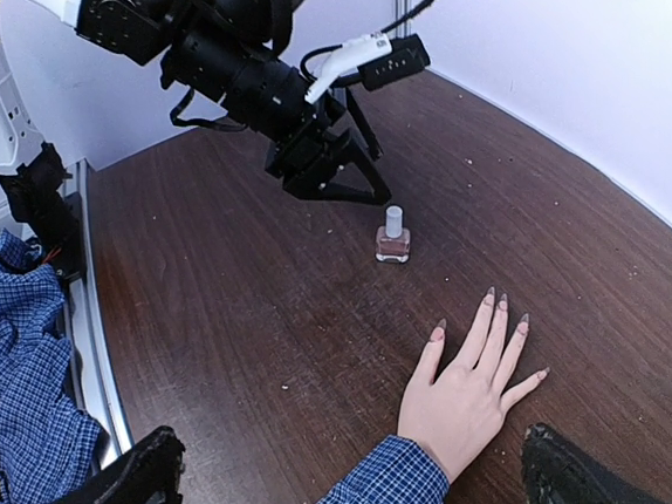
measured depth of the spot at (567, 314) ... 37 cm
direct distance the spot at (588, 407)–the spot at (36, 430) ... 53 cm
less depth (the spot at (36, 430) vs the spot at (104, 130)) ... the spot at (36, 430)
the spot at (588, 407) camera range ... 30 cm
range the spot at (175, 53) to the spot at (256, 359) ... 27 cm
